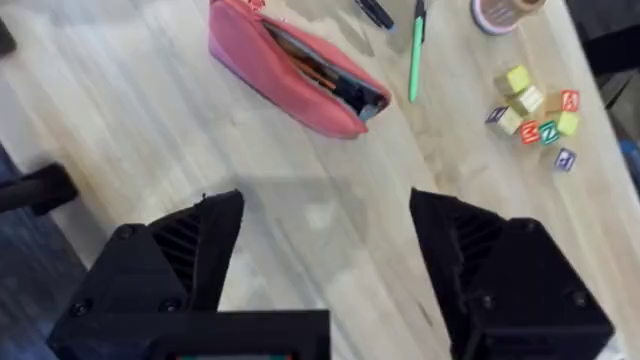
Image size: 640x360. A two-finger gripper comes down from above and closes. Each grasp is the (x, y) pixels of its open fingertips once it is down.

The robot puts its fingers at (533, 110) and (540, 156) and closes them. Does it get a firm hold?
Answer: Yes

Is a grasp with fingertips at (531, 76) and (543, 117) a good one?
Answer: No

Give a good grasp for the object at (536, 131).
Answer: [[529, 118], [535, 151]]

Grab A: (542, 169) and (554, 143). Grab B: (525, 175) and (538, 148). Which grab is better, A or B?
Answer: A

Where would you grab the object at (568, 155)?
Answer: [[552, 173], [555, 144]]

